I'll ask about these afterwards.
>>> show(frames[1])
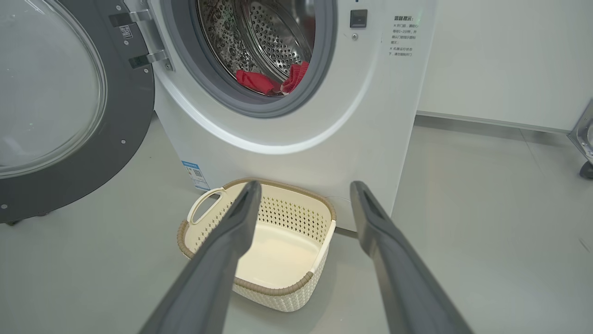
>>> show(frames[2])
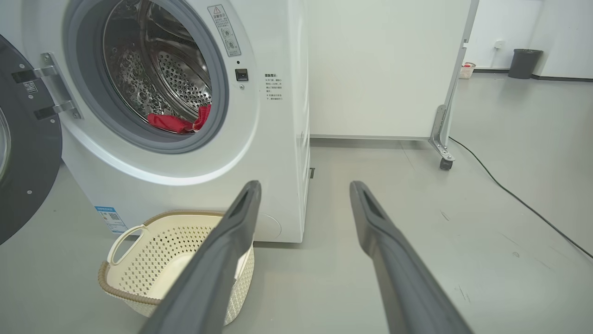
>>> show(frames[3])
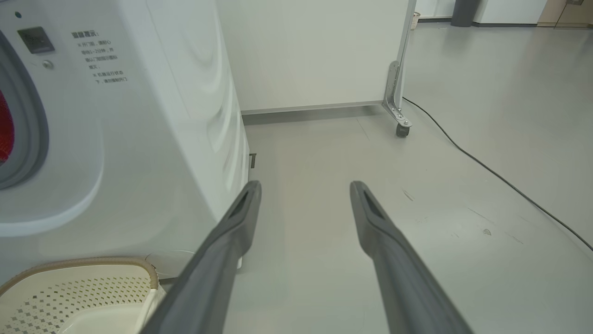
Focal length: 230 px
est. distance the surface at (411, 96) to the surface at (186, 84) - 113.8 cm
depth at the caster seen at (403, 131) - 82.8 cm
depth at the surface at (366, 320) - 41.9 cm
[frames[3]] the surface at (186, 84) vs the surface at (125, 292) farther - The surface at (125, 292)
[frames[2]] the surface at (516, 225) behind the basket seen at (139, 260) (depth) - 15.5 cm
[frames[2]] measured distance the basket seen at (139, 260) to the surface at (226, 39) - 51.4 cm
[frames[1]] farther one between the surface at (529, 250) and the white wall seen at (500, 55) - The white wall seen at (500, 55)
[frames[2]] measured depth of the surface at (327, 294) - 53.9 cm
